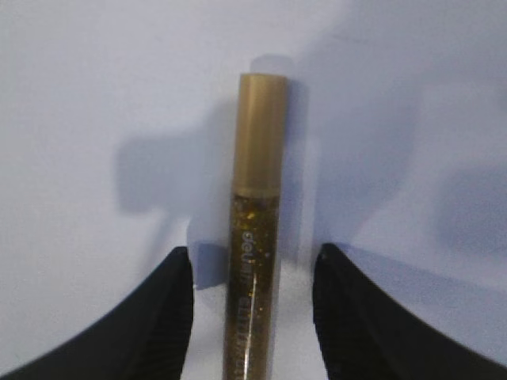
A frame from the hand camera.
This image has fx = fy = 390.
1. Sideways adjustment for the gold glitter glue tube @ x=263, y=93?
Best guess: 0.3 cm to the right.
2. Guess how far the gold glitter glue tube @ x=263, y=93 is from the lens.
10.1 cm from the camera.
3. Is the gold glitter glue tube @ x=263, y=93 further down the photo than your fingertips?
No.
